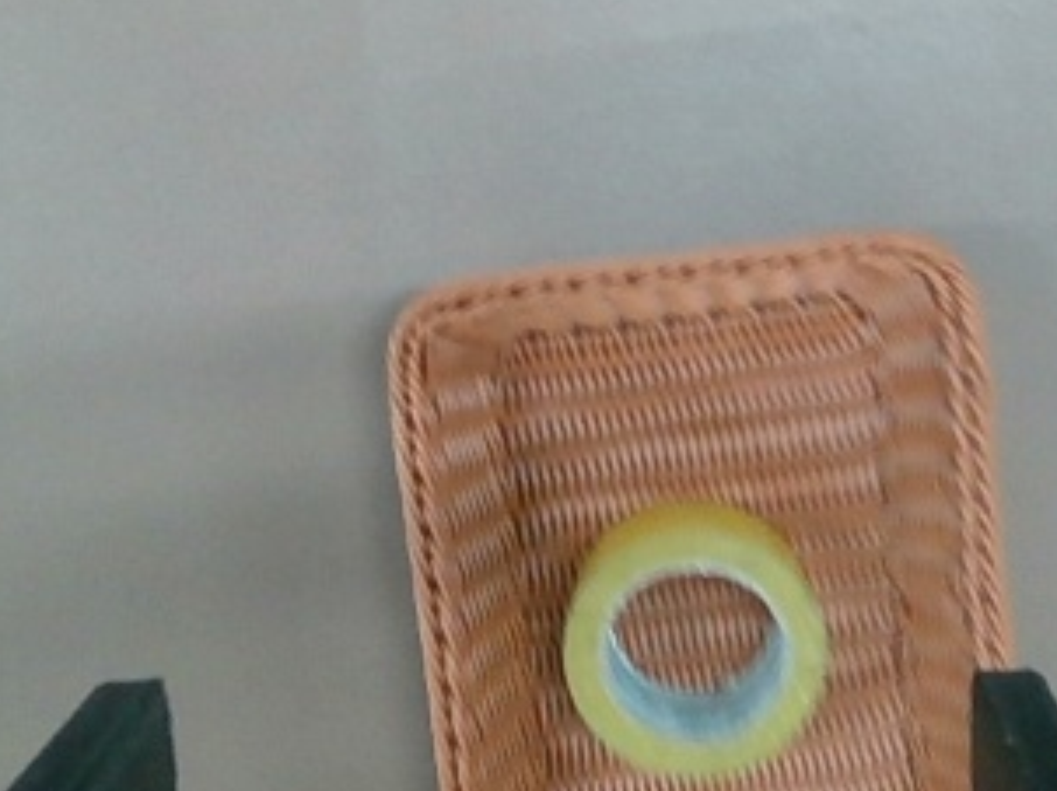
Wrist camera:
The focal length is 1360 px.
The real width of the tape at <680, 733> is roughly 11.3 centimetres.
